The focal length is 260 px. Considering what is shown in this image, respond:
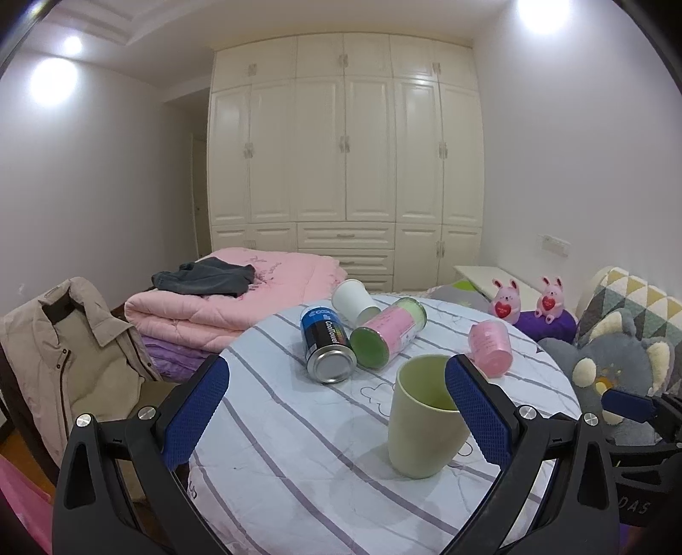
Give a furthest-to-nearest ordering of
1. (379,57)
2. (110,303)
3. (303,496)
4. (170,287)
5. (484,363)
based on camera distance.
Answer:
(110,303) > (379,57) > (170,287) > (484,363) > (303,496)

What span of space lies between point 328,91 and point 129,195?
226.3cm

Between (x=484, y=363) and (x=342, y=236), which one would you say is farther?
(x=342, y=236)

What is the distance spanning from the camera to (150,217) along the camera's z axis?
2464 mm

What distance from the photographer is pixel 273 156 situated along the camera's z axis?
1929mm

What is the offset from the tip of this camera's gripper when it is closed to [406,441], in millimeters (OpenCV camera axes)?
(56, 91, 44)

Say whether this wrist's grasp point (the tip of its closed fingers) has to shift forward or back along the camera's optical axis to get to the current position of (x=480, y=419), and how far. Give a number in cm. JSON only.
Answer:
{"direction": "back", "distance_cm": 5.8}

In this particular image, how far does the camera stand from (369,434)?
0.798 feet

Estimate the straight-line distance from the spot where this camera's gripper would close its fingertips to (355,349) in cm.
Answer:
24.9

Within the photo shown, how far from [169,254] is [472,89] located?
3.794 meters

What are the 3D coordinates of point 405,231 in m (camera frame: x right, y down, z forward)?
(0.566, -0.402, 2.061)

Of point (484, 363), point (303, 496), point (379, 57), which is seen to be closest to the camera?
point (303, 496)

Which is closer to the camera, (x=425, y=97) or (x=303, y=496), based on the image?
(x=303, y=496)

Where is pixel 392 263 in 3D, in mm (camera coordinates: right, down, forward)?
(475, -142, 2144)

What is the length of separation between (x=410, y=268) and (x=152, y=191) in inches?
117.03

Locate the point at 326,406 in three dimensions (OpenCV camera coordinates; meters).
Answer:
(-0.011, 0.148, 0.287)

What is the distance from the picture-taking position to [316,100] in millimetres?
1759

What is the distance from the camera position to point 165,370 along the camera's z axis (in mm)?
931

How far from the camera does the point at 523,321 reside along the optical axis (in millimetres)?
722

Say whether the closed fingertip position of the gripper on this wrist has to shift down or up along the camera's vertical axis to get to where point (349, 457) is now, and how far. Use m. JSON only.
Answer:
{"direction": "down", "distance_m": 0.136}

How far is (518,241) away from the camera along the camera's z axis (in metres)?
1.469

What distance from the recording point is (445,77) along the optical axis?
63.27 inches

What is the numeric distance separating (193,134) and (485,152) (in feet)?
12.291

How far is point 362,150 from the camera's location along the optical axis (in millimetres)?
1881

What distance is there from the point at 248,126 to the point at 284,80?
50.8cm

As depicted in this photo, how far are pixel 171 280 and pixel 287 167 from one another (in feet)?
4.426

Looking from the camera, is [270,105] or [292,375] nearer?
[292,375]
